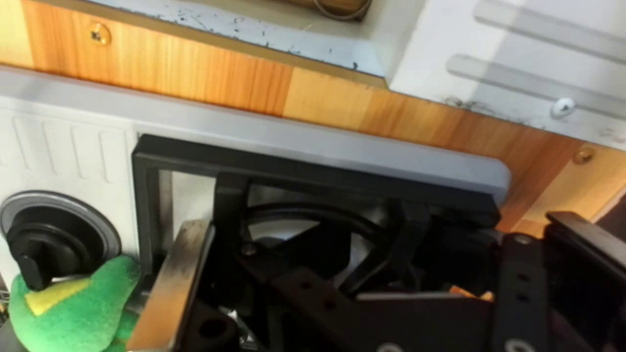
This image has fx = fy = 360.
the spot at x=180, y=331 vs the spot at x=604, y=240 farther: The spot at x=604, y=240.
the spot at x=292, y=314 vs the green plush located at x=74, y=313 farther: The green plush located at x=74, y=313.
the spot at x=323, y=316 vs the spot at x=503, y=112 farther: The spot at x=503, y=112.
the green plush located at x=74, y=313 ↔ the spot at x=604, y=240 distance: 19.4 centimeters.
